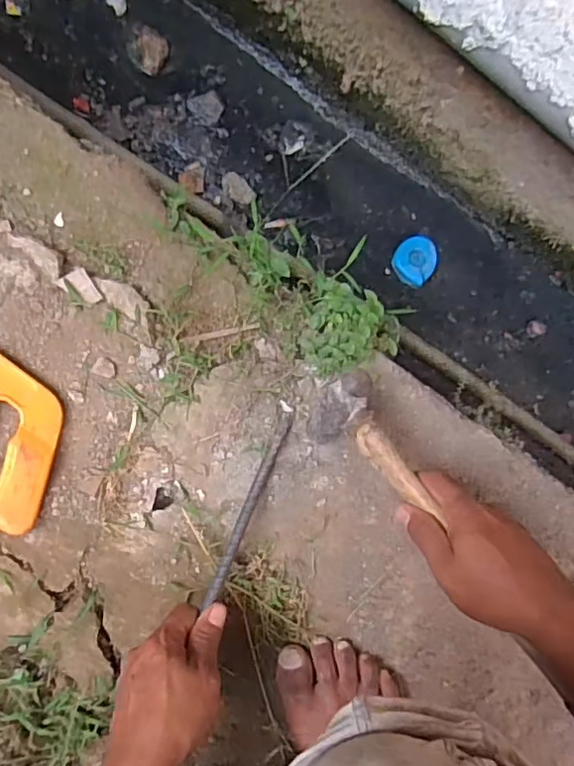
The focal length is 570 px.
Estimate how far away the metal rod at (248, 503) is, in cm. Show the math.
Edge pixels: (290, 412), (206, 608)
True size ≈ 19.1 cm
Size in the image = √((290 − 206)² + (608 − 412)²) = 213 px
Distance = focal length × true size / size in the image = 570 × 19.1 / 213 = 51.1 cm
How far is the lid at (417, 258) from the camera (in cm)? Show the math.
Edge pixels: (415, 235), (415, 288)
True size ≈ 6.5 cm
Size in the image = 288 − 235 = 53 px
Distance = focal length × true size / size in the image = 570 × 6.5 / 53 = 69.9 cm
